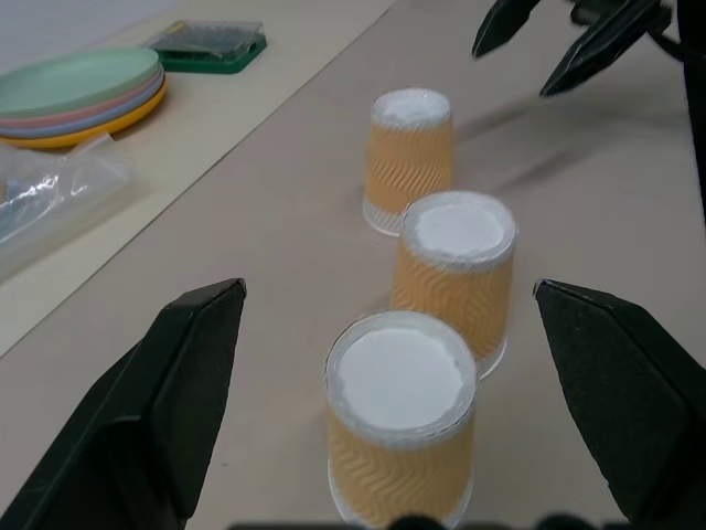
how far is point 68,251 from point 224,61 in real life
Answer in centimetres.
Best guess: 32.4 centimetres.
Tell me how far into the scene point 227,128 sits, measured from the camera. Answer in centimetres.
44.0 centimetres.
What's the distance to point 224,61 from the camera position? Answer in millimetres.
Maybe 534 millimetres.
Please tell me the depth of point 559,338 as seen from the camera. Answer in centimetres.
Close to 9.2 centimetres.
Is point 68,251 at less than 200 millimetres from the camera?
no
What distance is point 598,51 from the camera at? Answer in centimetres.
Looks like 24.1 centimetres.
